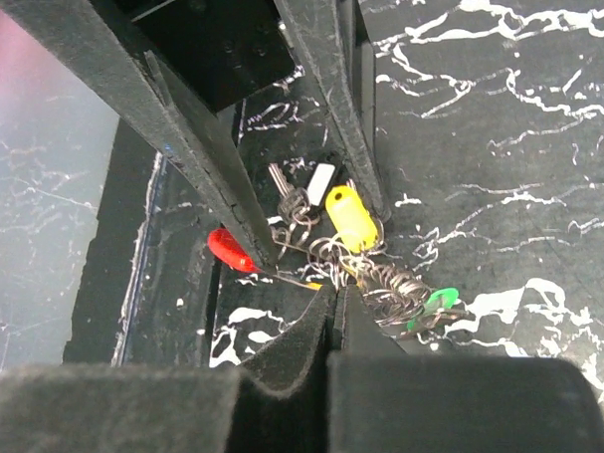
sideways move to the yellow key at <351, 217>: 3 millimeters to the right
depth of the yellow key at <351, 217>: 275 millimeters
measured fingertip distance to the green key at <436, 299>: 110 millimeters
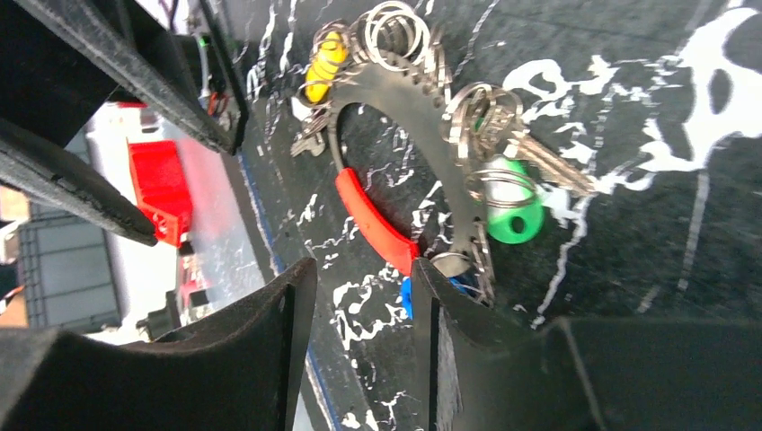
sideways move to the yellow-headed key at <323, 62>: 23 millimeters to the left
depth of the yellow-headed key at <323, 62>: 218 millimeters
measured fingertip distance to the green-headed key at <517, 220>: 59 millimeters
